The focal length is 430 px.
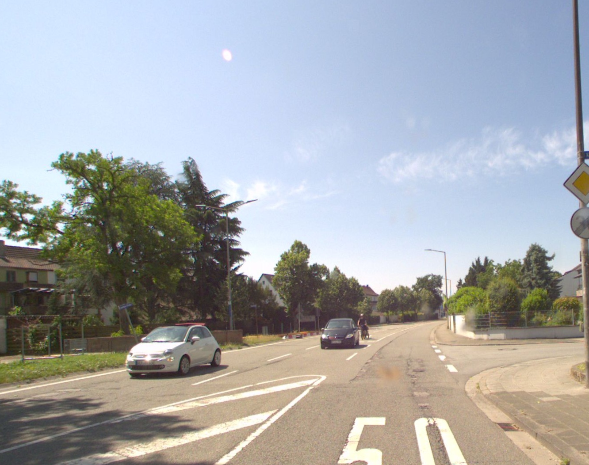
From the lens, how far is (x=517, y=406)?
6048mm

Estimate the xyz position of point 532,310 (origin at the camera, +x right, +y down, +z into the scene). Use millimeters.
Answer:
(13819, 4268, 22564)

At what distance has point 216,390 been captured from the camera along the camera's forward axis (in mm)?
9668

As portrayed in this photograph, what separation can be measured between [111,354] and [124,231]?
17.6m

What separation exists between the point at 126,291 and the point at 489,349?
25259 mm

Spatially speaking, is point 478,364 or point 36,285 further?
point 36,285

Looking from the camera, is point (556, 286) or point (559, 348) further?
point (556, 286)

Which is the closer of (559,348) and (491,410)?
(491,410)

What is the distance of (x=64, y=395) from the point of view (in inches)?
398

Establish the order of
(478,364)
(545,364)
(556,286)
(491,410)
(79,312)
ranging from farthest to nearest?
(556,286) → (79,312) → (478,364) → (545,364) → (491,410)

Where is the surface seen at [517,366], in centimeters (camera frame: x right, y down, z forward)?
(609, 353, 1046)

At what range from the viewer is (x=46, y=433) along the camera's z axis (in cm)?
648

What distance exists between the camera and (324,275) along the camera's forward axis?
55.1 meters

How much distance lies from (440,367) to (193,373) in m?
7.53

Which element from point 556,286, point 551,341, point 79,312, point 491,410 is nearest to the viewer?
point 491,410

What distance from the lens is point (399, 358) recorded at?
1475 cm

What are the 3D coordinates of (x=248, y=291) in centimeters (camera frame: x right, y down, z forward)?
(-477, 656, 4930)

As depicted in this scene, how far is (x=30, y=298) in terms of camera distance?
1967 inches

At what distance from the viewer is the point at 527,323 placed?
20.8m

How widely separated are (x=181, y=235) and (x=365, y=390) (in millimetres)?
25756

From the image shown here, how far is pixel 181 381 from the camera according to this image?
11535 mm

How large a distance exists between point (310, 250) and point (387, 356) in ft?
130

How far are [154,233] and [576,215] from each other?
2883 centimetres
